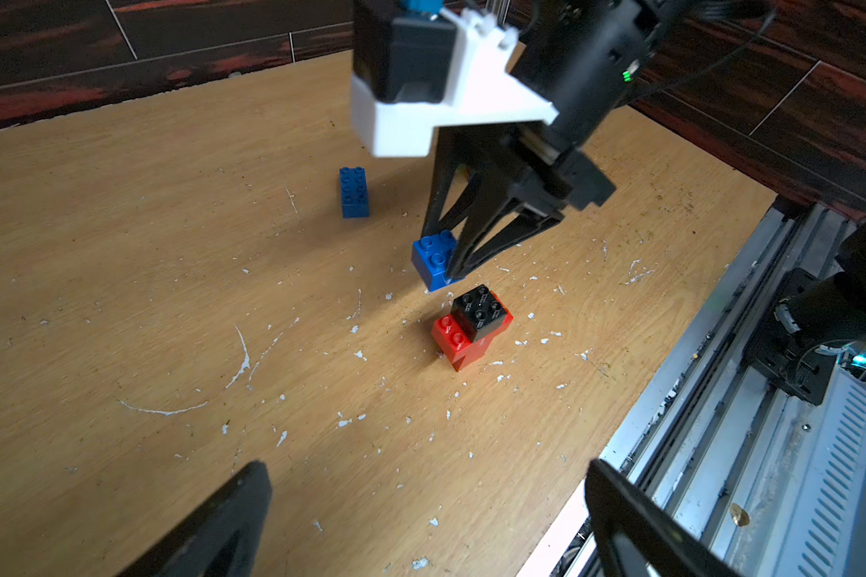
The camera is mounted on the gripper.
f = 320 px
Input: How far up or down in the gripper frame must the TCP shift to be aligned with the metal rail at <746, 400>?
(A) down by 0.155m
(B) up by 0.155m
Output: A
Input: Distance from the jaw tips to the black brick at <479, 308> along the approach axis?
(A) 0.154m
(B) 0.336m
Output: A
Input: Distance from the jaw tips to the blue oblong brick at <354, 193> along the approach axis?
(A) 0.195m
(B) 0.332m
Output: B
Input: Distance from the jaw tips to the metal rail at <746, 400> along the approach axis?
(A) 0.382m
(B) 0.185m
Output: B
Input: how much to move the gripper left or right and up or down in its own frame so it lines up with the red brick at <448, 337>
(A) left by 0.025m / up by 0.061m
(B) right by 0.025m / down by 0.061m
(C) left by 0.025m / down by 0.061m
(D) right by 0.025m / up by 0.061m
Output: B
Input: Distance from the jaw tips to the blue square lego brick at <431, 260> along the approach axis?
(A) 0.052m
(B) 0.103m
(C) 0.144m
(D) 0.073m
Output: C
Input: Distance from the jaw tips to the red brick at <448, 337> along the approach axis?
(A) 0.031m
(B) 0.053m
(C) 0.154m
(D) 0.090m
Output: C
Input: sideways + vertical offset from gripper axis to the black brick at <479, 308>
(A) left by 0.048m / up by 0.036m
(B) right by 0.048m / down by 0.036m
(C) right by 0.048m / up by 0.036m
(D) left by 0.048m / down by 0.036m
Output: B
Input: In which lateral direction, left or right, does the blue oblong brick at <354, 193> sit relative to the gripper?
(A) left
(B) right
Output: A
